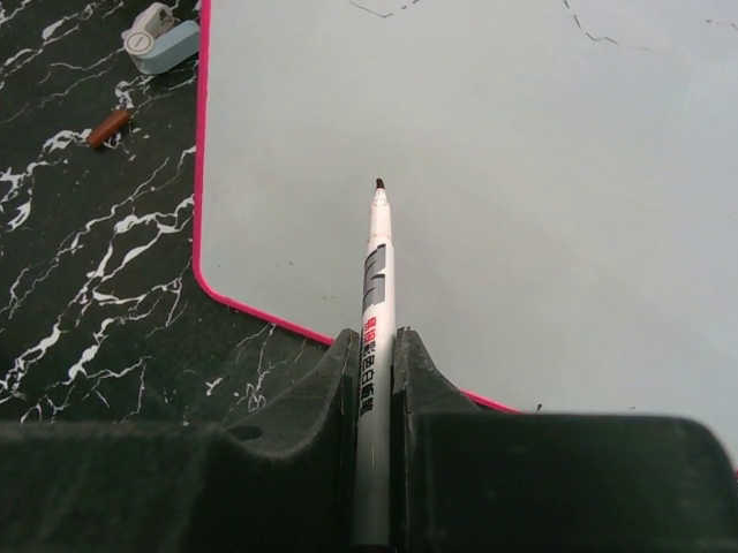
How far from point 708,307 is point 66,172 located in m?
0.504

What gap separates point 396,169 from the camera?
29.6cm

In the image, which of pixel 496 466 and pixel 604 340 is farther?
pixel 604 340

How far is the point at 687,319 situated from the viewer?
0.922 feet

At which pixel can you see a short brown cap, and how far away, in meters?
[107, 127], 0.458 meters

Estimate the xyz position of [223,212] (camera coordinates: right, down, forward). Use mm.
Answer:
(-100, -44, 352)

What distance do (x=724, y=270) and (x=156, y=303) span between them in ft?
1.311

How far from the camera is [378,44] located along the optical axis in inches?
10.52

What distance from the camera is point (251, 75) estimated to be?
0.300 meters

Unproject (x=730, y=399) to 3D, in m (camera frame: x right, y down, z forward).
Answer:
(0.227, 0.077, 0.295)

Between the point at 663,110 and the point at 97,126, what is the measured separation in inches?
17.94

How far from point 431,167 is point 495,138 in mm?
40

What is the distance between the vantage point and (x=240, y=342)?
0.404 meters

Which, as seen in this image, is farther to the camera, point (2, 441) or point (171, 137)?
point (171, 137)

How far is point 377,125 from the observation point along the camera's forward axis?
0.288 m

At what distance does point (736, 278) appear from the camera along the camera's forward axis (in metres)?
0.261

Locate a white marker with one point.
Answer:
(377, 288)

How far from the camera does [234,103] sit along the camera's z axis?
0.312 meters

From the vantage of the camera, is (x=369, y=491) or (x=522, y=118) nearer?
(x=369, y=491)
